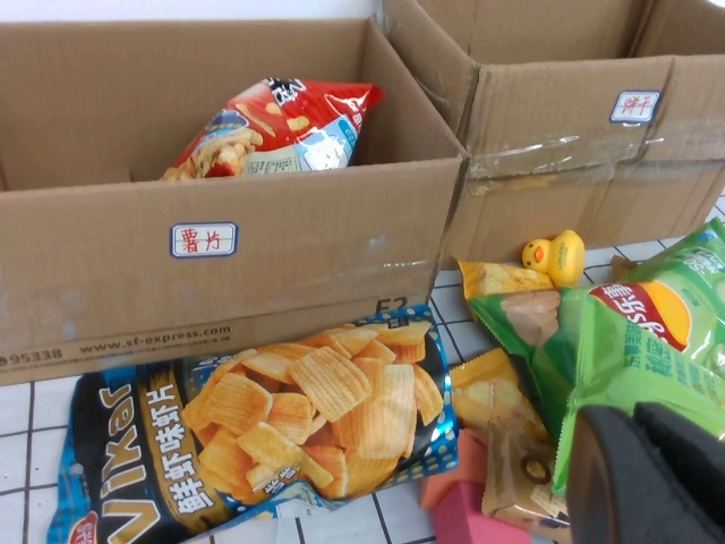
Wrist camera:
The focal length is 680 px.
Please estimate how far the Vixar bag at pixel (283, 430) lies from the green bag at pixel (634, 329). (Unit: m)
0.21 meters

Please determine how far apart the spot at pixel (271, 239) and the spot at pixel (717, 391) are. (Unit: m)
0.27 meters

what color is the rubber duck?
yellow

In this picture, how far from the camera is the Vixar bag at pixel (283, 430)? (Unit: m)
0.37 meters

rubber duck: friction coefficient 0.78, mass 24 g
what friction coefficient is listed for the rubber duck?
0.78

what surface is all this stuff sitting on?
It's on a white surface with a dark grid pattern.

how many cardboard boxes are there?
two

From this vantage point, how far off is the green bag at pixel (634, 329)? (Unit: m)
0.40 meters

